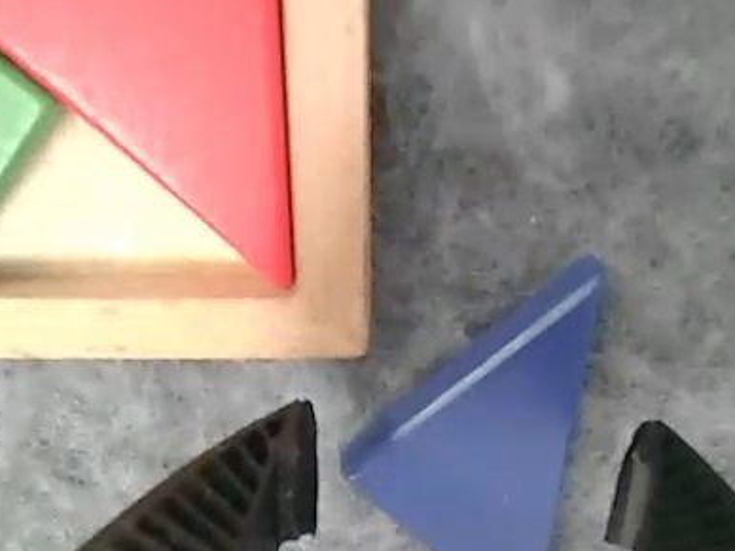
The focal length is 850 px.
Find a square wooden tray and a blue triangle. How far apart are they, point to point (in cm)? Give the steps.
Square wooden tray: at (89, 264), depth ≈ 12.2 cm
Blue triangle: at (461, 459), depth ≈ 12.7 cm
Gap across the image ≈ 6.1 cm
Depth gap = 12.7 - 12.2 = 0.5 cm
Distance = √(gap across the image² + depth gap²) = √(6.1² + 0.5²) = 6.1 cm
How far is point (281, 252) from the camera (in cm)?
11.5
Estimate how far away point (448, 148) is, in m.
0.118
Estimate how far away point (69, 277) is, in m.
0.123
